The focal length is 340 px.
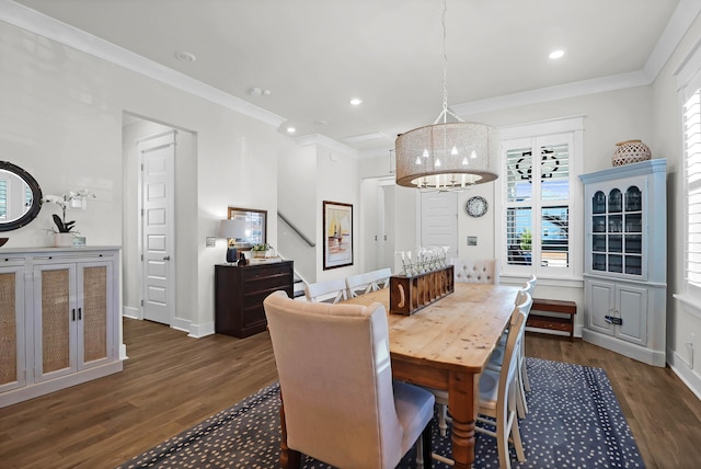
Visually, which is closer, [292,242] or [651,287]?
[651,287]

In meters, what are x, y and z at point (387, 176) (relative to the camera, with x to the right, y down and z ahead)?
(0.76, -1.18, 6.96)

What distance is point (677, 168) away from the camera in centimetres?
310

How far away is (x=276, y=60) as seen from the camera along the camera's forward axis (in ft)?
11.5

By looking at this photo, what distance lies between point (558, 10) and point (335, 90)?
2.39 metres

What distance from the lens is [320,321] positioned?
1.21m

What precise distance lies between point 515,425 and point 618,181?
9.78ft

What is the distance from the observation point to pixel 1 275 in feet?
8.01

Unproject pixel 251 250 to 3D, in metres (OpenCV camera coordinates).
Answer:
(-1.37, 0.22, 4.66)

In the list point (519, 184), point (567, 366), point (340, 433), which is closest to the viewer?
point (340, 433)

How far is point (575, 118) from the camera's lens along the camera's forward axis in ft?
13.6

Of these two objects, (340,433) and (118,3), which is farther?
(118,3)

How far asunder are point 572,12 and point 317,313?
10.6ft

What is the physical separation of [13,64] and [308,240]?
4.29 meters

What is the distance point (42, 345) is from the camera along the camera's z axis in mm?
2627

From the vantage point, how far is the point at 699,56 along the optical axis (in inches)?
103

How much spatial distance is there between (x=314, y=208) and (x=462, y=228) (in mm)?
2622

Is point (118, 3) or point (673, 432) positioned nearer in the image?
point (673, 432)

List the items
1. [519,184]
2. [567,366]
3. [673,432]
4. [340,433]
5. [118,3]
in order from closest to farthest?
1. [340,433]
2. [673,432]
3. [118,3]
4. [567,366]
5. [519,184]

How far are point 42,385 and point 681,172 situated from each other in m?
5.60

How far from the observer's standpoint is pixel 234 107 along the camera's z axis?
4500 mm

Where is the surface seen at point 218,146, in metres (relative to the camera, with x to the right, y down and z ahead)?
(-1.69, -1.13, 4.33)

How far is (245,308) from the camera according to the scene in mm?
4121
